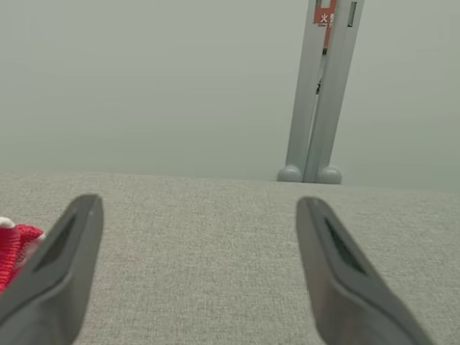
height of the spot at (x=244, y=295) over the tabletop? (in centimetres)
about 0.0cm
